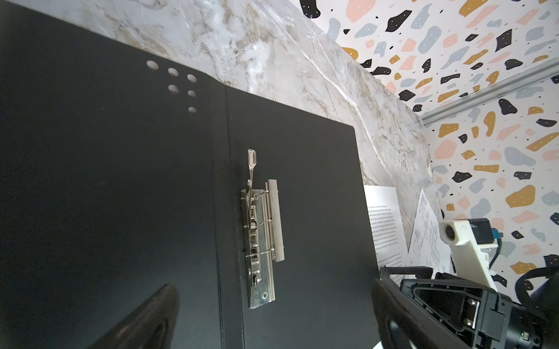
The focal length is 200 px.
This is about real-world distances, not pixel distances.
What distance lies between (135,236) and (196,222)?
0.040 meters

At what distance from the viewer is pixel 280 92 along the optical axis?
0.825 ft

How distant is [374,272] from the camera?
297 millimetres

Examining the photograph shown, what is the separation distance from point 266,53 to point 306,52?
0.297ft

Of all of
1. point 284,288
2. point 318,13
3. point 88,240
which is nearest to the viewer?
point 88,240

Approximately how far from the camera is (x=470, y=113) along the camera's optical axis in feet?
1.950

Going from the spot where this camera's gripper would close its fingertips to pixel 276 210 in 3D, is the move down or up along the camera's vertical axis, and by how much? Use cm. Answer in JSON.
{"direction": "up", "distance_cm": 2.5}

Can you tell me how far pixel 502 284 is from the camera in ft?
1.677

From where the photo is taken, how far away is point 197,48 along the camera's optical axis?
191 millimetres

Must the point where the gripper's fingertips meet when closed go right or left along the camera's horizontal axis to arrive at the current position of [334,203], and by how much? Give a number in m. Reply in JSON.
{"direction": "right", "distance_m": 0.082}

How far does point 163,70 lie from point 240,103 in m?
0.072

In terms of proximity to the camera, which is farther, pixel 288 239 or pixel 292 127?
pixel 292 127

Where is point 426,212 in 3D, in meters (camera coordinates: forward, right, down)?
(0.490, 0.379, 0.068)

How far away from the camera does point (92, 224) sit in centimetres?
11.9

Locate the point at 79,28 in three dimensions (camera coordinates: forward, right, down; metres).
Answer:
(0.135, -0.135, -0.101)

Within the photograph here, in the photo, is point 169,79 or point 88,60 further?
point 169,79

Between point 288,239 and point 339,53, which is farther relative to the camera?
point 339,53

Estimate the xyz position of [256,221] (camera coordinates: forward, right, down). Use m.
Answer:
(0.187, -0.018, 0.034)

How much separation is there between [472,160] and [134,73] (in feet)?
2.691

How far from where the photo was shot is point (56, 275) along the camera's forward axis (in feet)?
0.350

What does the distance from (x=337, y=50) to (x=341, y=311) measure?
0.406 meters

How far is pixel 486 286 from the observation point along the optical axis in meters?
0.238

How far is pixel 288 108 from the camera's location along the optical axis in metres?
0.251

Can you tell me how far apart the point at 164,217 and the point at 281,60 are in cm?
23.5

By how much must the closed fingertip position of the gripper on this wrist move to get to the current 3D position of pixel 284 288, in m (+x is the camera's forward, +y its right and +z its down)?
(0.101, 0.010, 0.047)

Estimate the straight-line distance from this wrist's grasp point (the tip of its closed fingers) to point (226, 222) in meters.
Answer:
0.090

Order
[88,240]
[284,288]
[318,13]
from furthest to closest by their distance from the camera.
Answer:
1. [318,13]
2. [284,288]
3. [88,240]
